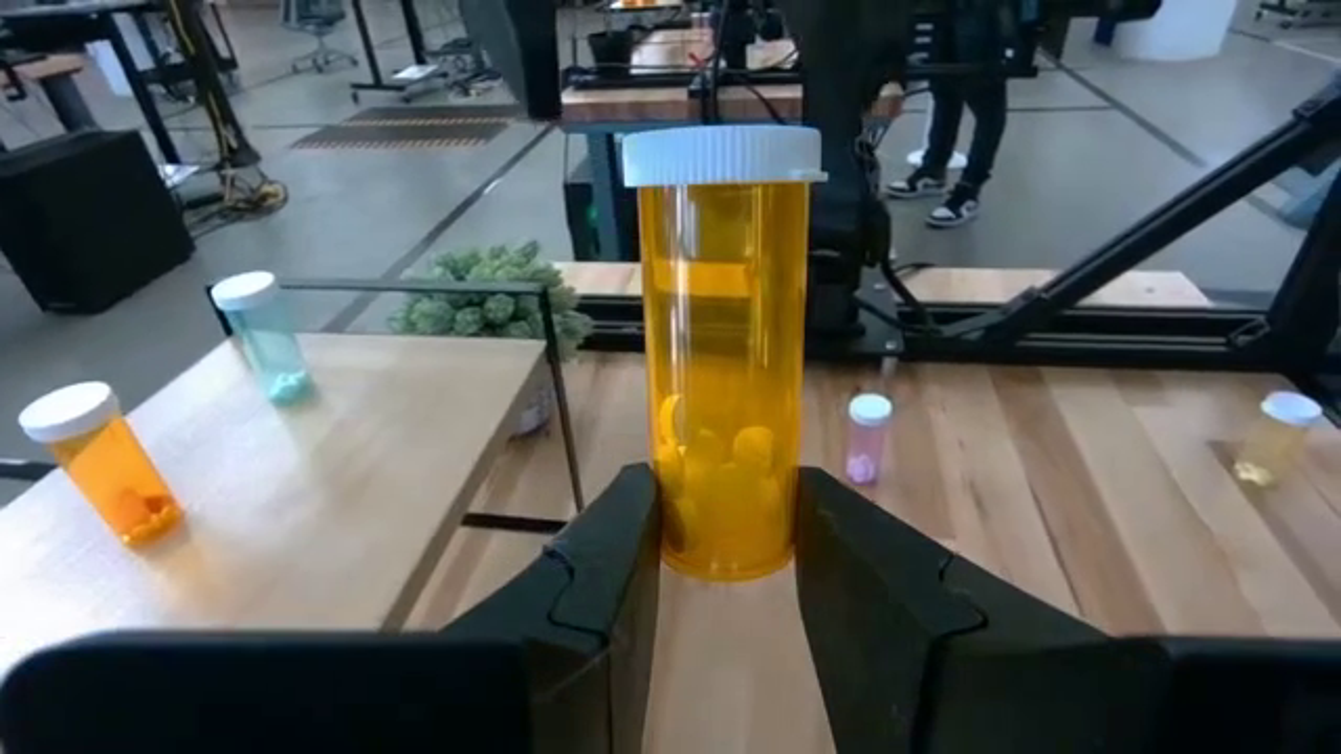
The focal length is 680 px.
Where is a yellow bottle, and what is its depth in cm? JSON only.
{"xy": [723, 176], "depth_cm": 8.4}
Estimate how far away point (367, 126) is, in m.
4.84
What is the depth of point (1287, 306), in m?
0.51
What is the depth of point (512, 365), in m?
0.35
